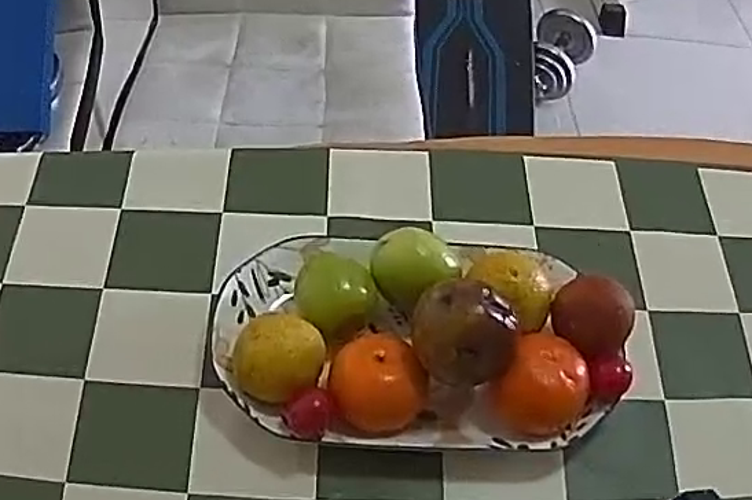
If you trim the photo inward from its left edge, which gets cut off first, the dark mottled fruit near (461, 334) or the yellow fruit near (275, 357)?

The yellow fruit.

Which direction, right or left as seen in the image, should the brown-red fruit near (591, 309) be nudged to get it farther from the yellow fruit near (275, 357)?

Right.

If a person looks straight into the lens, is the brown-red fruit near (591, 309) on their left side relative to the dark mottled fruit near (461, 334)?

Yes.

